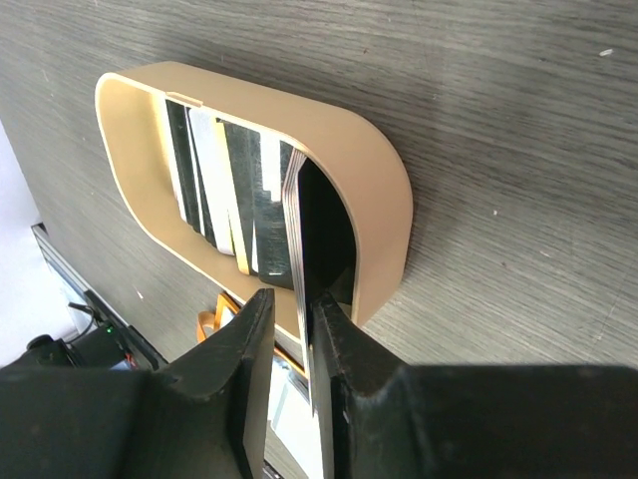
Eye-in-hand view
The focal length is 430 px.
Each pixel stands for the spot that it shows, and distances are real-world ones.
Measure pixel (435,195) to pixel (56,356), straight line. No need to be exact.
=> Roughly 0.60 m in a straight line.
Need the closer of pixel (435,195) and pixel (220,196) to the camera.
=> pixel (435,195)
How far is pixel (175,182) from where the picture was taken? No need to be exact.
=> It's 0.26 m away.
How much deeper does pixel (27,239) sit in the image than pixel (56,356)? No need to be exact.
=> It's 0.19 m deeper.
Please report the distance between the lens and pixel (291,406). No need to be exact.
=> 0.34 m.
